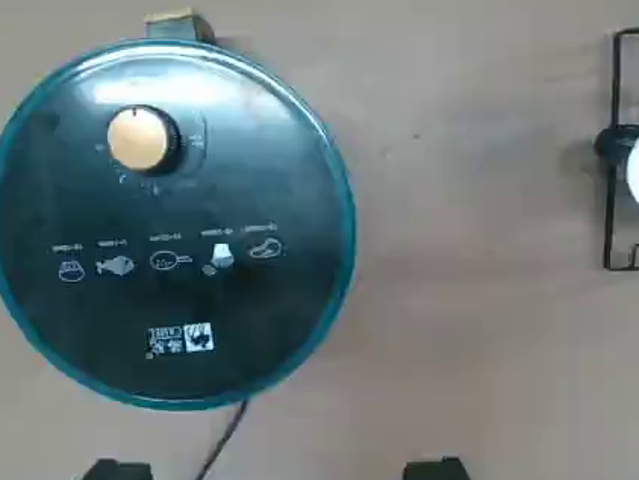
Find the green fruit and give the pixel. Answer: not in frame
Less than 50 cm from the camera: is that where point <153, 135> is? Answer: yes
Quick one: depth of point <220, 306>, in cm? Answer: 33.4
